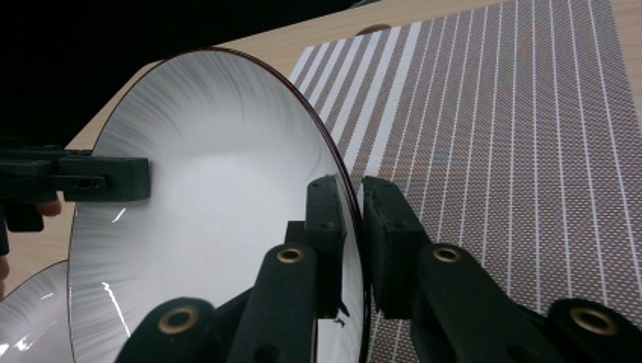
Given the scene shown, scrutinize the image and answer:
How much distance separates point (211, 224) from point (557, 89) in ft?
0.808

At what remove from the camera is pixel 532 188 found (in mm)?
194

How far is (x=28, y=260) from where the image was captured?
39.4 cm

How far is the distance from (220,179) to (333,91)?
201 millimetres

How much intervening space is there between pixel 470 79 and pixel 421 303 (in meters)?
0.251

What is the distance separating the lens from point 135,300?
0.182 metres

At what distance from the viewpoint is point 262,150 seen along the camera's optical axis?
0.159m

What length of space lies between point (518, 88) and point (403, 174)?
0.357 feet

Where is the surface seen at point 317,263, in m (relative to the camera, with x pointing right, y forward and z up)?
(-0.001, 0.074, -0.019)

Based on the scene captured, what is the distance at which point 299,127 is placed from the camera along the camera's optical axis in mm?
130

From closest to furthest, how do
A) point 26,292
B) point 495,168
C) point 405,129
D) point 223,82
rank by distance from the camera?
point 223,82, point 495,168, point 405,129, point 26,292

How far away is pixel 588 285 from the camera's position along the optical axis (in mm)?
155

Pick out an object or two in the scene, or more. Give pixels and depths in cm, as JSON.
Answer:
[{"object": "plate", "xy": [205, 220], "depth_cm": 17.8}, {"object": "placemat", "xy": [514, 136], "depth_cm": 22.0}]

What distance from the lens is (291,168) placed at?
14.3 cm

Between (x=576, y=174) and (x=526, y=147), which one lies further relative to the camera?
(x=526, y=147)

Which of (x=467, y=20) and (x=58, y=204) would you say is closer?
(x=58, y=204)

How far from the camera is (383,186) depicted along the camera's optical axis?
97 mm

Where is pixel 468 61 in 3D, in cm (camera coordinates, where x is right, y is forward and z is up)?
(12.9, 28.4, 10.4)
